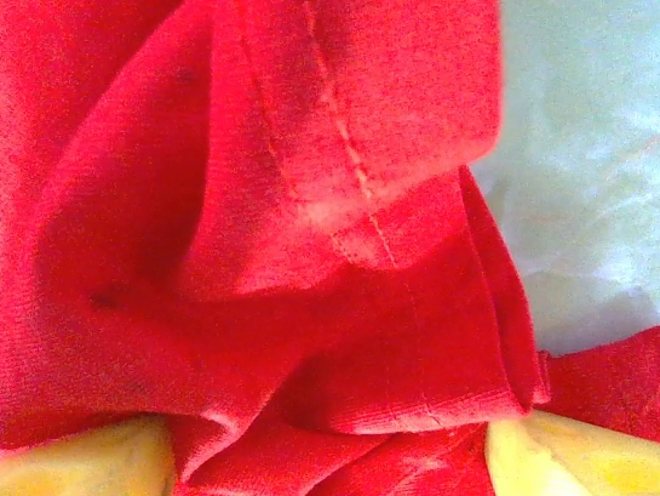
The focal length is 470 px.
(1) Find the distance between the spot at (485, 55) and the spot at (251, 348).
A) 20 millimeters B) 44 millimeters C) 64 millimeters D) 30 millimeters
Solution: C
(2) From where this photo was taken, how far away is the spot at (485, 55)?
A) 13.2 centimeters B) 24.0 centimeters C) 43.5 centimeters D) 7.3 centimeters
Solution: D
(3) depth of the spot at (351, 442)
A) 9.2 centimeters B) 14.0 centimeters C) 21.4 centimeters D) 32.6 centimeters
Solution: A
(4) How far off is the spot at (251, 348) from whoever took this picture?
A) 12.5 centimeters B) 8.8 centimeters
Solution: B
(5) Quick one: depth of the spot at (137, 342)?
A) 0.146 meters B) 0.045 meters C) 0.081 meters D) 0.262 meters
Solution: C
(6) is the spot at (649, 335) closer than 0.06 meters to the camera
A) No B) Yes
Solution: A
